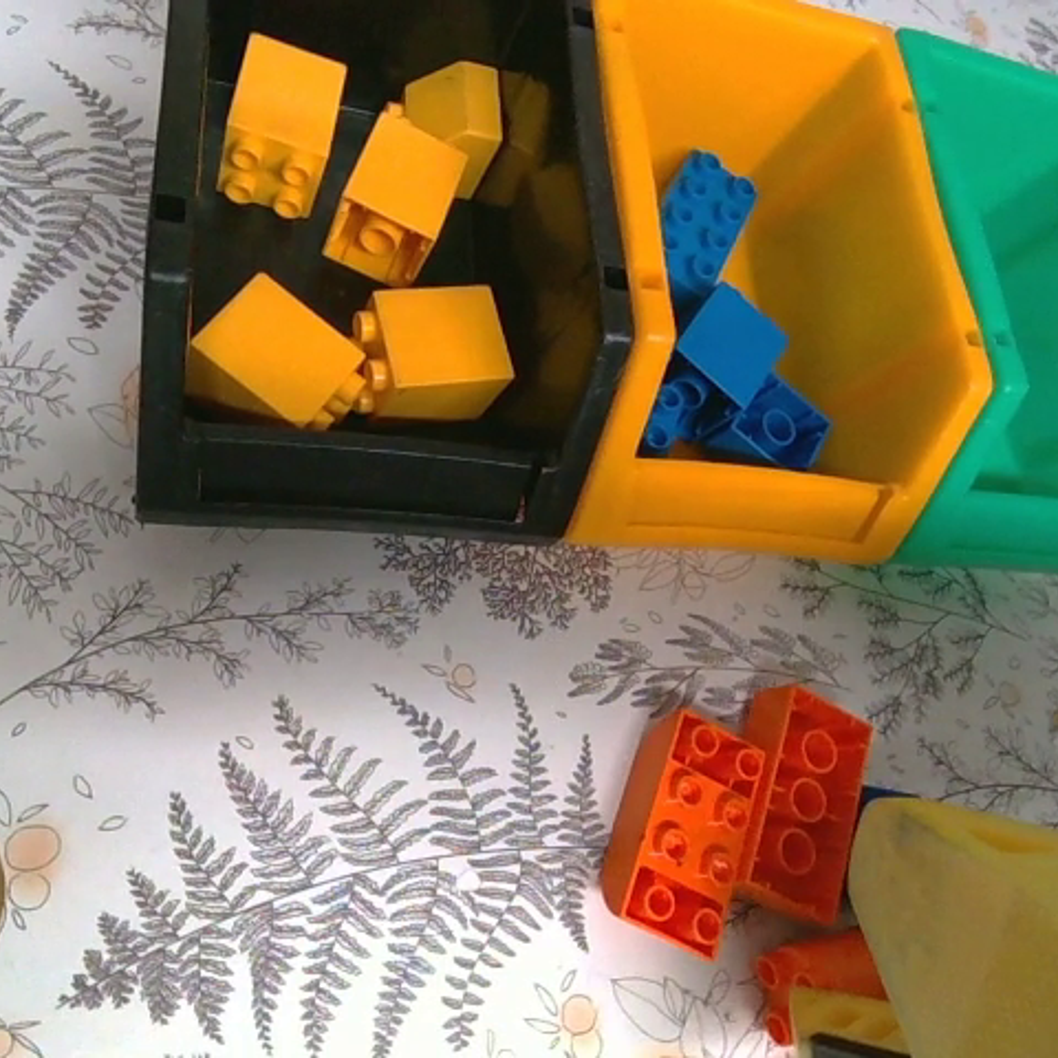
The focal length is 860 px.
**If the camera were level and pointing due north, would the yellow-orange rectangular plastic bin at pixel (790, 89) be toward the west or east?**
east

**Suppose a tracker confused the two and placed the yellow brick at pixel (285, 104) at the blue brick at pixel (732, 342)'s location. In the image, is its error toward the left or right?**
right

